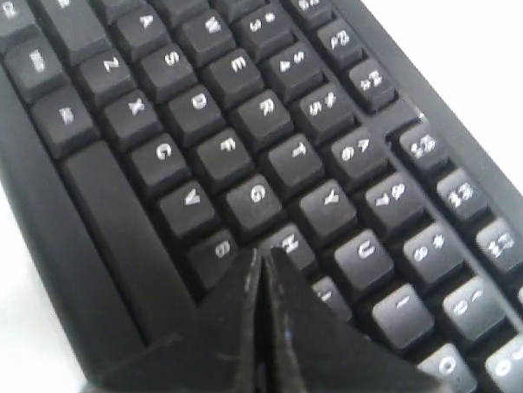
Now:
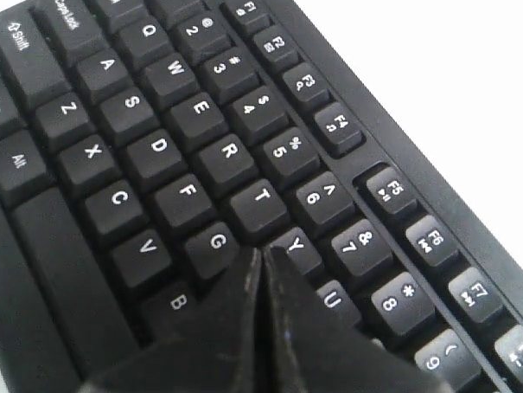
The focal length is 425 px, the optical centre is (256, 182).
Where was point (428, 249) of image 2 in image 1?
[458, 203]
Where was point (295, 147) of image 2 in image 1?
[329, 103]
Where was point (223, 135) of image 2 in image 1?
[260, 91]
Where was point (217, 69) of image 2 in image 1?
[253, 26]
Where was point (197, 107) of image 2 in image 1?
[234, 63]
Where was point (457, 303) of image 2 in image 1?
[485, 254]
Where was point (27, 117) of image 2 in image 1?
[71, 72]
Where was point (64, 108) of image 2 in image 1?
[106, 64]
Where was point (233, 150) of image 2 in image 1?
[270, 105]
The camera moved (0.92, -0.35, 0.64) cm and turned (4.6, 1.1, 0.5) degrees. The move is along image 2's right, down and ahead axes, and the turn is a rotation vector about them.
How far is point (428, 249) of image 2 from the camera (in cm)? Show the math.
In image 1: (458, 203)
Lens distortion: small
Corrected for the turn = (458, 203) rotated by (-4.6, -1.1, -0.5) degrees = (450, 235)
Parallax in x = 450 - 428 = 22 px
Pixels from centre = 450 - 256 = 194 px
Depth = (focal length × move right - pixels from centre × move ahead) / parallax = (425 × 0.92 - 194 × 0.64) / 22 = (391 - 124.16) / 22 = 266.84 / 22 = 12.1 cm
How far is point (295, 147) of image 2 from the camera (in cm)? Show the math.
In image 1: (329, 103)
Lens distortion: small
Corrected for the turn = (329, 103) rotated by (-4.6, -1.1, -0.5) degrees = (319, 137)
Parallax in x = 319 - 295 = 24 px
Pixels from centre = 319 - 256 = 63 px
Depth = (focal length × move right - pixels from centre × move ahead) / parallax = (425 × 0.92 - 63 × 0.64) / 24 = (391 - 40.32) / 24 = 350.68 / 24 = 14.6 cm
